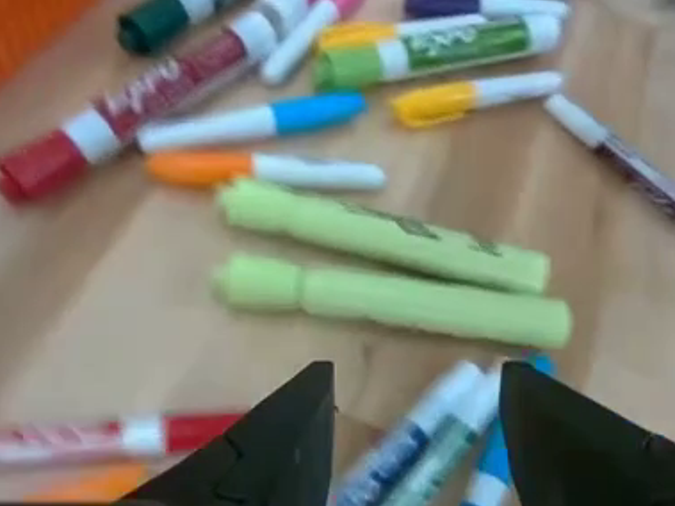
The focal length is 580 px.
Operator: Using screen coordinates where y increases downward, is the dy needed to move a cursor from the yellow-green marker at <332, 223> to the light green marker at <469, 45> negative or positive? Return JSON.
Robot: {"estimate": "negative"}
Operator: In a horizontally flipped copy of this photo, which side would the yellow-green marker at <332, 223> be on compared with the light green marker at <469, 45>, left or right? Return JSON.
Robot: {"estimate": "right"}
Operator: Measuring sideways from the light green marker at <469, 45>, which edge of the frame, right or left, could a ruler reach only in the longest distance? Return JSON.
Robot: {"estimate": "left"}
